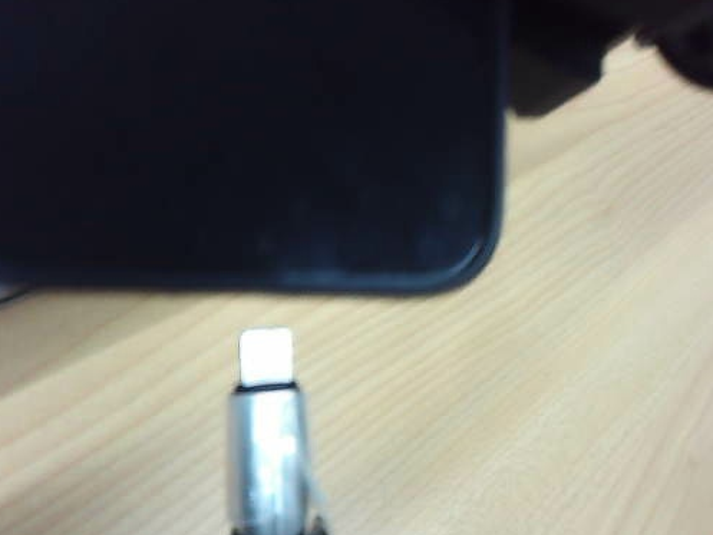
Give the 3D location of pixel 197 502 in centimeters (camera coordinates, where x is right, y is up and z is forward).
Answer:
(-4.0, -5.9, 16.2)

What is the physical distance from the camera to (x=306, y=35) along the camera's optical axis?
0.090 metres

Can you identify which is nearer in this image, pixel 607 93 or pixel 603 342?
pixel 603 342

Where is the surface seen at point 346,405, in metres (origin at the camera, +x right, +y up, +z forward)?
(-0.003, -0.042, 0.198)

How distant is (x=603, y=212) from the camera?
0.323m

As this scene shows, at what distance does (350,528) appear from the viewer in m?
0.182

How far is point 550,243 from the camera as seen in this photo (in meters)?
0.290

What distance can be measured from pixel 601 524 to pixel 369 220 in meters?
0.194

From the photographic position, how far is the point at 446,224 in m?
0.094

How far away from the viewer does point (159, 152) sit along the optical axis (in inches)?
3.33

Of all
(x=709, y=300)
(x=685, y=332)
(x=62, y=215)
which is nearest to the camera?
(x=62, y=215)

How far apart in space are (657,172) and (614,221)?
0.069 metres

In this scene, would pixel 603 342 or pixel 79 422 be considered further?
pixel 603 342

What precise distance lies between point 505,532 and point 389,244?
6.06 inches

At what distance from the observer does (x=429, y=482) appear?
202 millimetres

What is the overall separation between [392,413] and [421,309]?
42 mm

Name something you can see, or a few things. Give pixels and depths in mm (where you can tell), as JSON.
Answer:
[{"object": "table", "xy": [520, 408], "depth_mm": 237}, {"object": "phone", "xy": [207, 106], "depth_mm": 87}, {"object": "charging cable", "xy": [266, 464]}]

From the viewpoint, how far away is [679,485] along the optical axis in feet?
0.874
